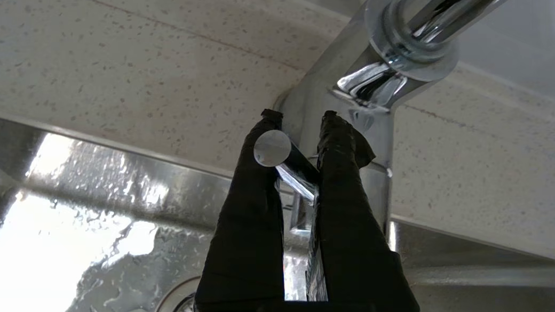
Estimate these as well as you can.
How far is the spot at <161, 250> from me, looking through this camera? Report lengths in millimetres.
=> 350
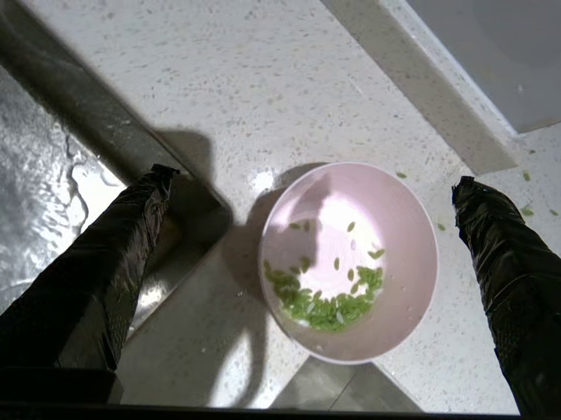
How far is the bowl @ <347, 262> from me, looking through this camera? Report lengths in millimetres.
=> 268
